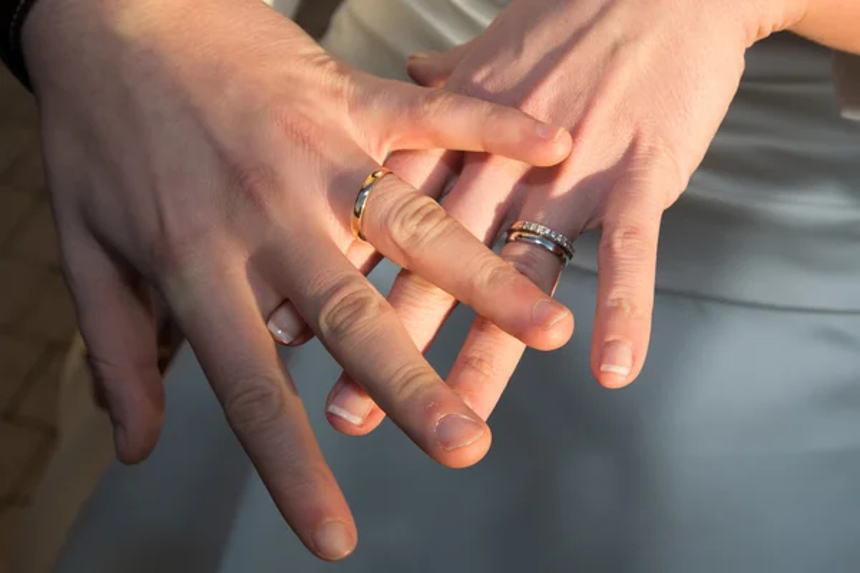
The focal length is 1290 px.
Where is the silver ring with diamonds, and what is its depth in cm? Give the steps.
Pixel: (542, 238)
Edge pixels: (510, 225), (574, 251)
Span in pixels = sqrt((574 - 510)^2 + (251 - 225)^2) = 69 px
True span ≈ 1.9 cm
Depth = focal length * true span / span in pixels = 1290 * 1.9 / 69 = 35.5 cm
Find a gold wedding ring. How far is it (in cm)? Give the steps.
Pixel: (364, 198)
Edge pixels: (353, 234), (380, 168)
Span in pixels = sqrt((380 - 353)^2 + (234 - 168)^2) = 71 px
True span ≈ 2.1 cm
Depth = focal length * true span / span in pixels = 1290 * 2.1 / 71 = 38.2 cm
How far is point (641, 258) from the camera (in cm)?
35.6
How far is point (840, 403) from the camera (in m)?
0.409
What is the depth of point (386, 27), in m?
0.486
